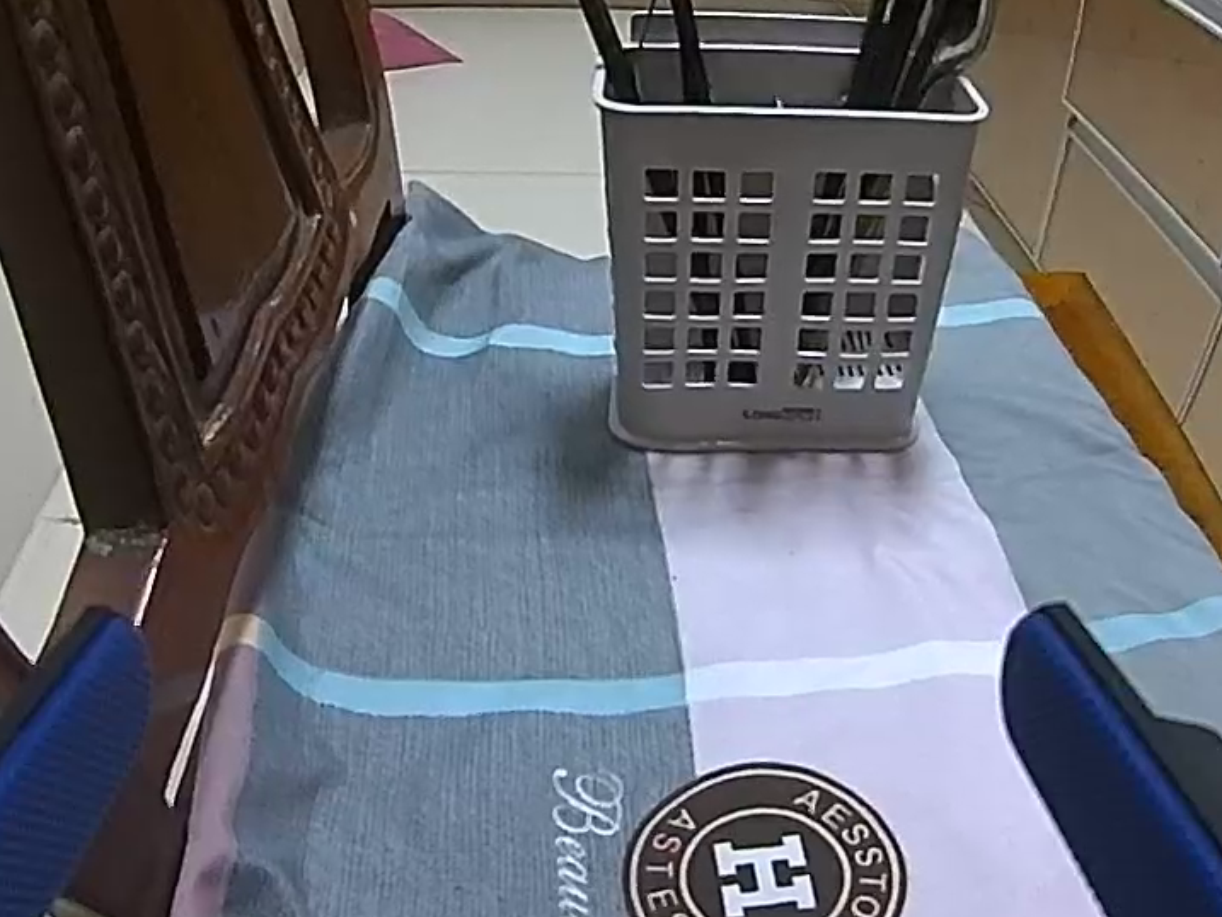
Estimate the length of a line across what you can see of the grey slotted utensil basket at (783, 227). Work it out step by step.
Actual size ≈ 18.2 cm
Opposite edges: (788, 448), (792, 17)
Size in pixels = sqrt((792 - 788)^2 + (448 - 17)^2) = 431 px
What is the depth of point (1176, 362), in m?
0.957
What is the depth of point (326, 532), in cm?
40.0
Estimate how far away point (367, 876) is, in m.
0.277
